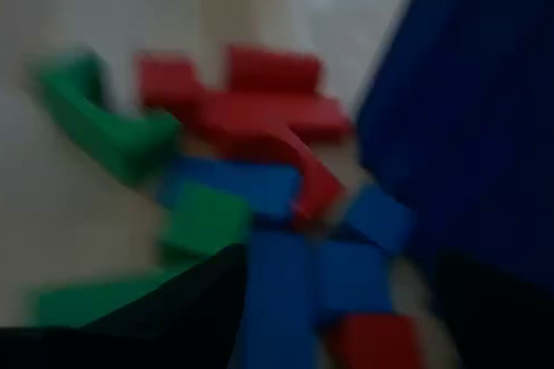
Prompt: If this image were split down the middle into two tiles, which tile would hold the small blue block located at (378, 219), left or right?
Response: Right

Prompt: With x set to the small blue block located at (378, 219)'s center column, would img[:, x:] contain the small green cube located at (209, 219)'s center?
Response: No

